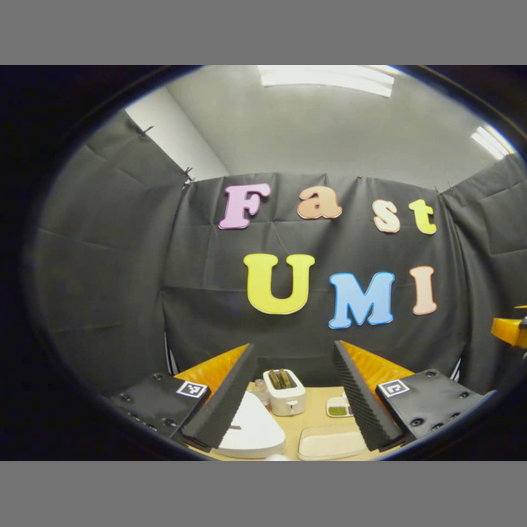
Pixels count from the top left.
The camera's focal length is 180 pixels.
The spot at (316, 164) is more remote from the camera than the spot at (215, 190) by 99.4 centimetres.
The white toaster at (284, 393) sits 47.2 centimetres from the camera.
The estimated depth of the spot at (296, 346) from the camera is 81.8 centimetres.
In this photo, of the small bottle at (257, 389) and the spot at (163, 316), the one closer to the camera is the small bottle at (257, 389).
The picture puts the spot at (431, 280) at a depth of 69.6 centimetres.
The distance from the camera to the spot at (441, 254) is 68.9 centimetres.
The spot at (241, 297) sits 91.0 centimetres from the camera.
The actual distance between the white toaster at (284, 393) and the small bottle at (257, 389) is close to 10.5 centimetres.
